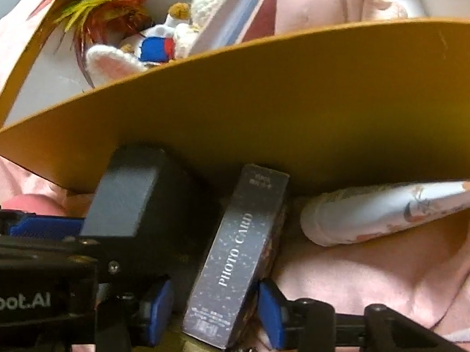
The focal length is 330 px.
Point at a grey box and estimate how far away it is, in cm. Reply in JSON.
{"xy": [242, 253], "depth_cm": 14.2}
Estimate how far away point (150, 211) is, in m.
0.143
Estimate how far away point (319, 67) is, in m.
0.091
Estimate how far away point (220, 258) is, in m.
0.143
